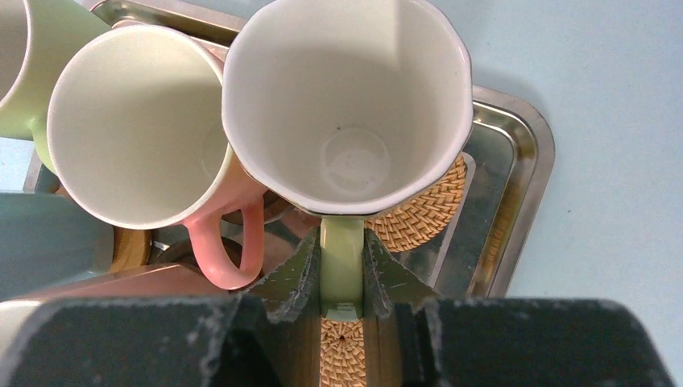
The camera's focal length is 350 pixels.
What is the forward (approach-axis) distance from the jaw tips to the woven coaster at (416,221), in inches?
Approximately 1.8 in.
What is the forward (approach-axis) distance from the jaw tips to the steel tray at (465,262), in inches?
Approximately 1.1 in.
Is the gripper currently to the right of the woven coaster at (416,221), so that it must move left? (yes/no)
No.
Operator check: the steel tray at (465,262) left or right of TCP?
Right.
